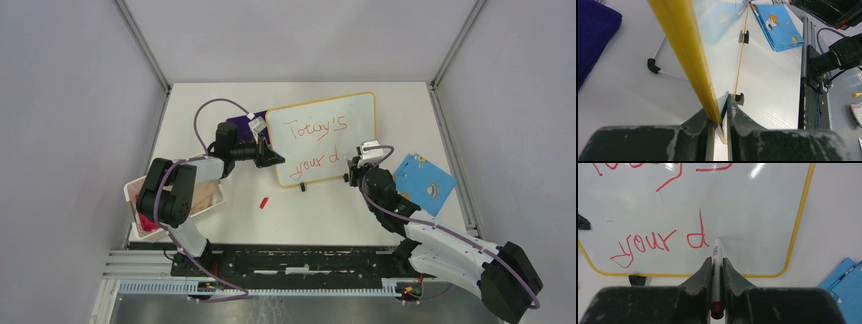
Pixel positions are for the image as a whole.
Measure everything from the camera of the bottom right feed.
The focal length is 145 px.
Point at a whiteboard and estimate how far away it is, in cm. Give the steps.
Pixel: (759, 213)
Opposite edges: (588, 220), (799, 220)
Span in pixels = 799 − 588 = 211 px
Real span ≈ 33.0 cm
Distance = focal length × real span ÷ span in pixels = 145 × 33.0 ÷ 211 = 22.7 cm
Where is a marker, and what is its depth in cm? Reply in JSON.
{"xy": [715, 251], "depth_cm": 17.3}
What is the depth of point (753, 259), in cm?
25.2
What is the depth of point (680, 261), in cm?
25.9
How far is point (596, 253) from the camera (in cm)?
25.8
